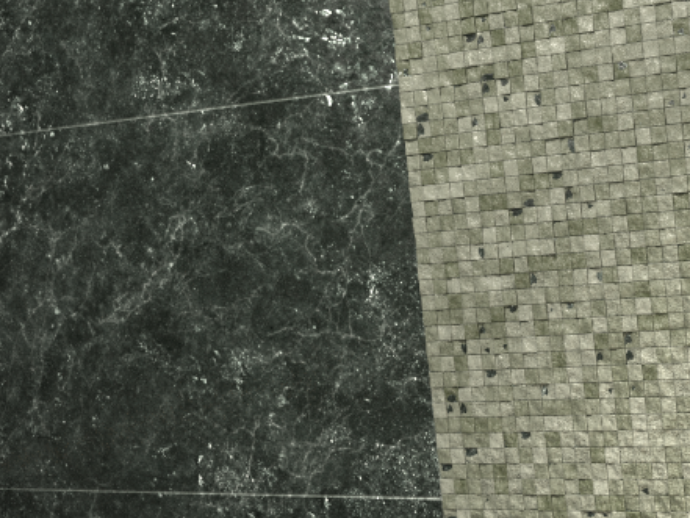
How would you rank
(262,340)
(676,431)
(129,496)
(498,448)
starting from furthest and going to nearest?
(129,496)
(262,340)
(498,448)
(676,431)

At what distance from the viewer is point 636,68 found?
1.61 m

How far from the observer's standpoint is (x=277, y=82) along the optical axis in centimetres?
192

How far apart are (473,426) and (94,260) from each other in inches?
26.6

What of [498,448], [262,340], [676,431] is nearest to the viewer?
[676,431]

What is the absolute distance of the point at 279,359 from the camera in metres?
1.96

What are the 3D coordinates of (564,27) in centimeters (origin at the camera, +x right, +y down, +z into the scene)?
(27, -28, 166)

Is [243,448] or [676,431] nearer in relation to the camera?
[676,431]

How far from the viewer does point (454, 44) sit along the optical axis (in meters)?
1.75

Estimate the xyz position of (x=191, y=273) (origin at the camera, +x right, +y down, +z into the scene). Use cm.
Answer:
(-21, 2, 204)

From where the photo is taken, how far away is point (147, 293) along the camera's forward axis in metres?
2.09

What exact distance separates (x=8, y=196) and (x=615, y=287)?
1.02 meters

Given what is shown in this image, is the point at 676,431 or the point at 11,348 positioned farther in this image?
the point at 11,348

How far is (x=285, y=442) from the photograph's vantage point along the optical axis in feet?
6.45

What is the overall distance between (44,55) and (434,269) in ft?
2.41

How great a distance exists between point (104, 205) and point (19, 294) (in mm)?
227

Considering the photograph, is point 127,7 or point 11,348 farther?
point 11,348

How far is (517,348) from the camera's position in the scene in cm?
173

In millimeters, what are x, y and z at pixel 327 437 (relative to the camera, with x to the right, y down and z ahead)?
(-22, 247, 1922)

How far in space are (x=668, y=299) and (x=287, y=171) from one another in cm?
58

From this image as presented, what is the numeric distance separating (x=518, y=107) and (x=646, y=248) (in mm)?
244

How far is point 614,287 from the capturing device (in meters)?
1.65

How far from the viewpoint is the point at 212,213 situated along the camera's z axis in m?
2.00
